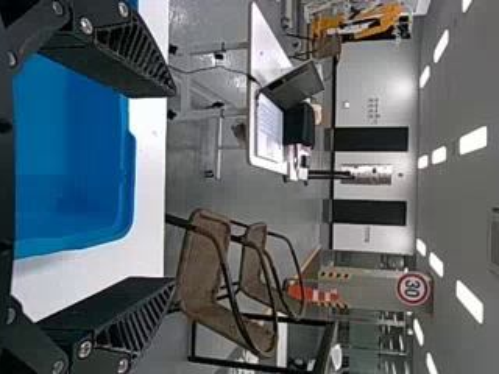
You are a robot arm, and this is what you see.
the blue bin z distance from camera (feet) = 1.3
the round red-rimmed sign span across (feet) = 1.5
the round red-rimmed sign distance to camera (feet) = 15.4
